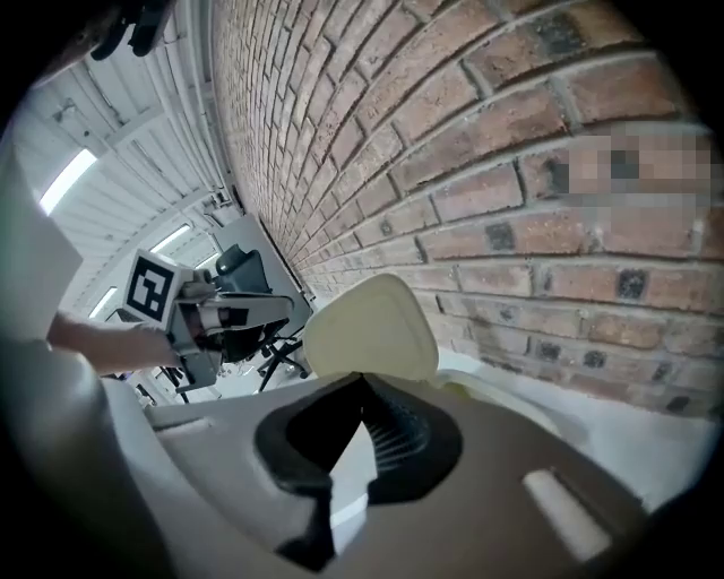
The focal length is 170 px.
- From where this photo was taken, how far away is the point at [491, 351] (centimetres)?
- about 28.1cm
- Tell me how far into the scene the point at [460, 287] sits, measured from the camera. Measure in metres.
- about 0.269m
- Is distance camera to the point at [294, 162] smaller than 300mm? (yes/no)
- no
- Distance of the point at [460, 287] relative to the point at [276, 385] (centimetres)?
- about 147.8cm
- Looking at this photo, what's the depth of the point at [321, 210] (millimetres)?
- about 497mm
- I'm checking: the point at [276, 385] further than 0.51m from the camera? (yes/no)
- yes
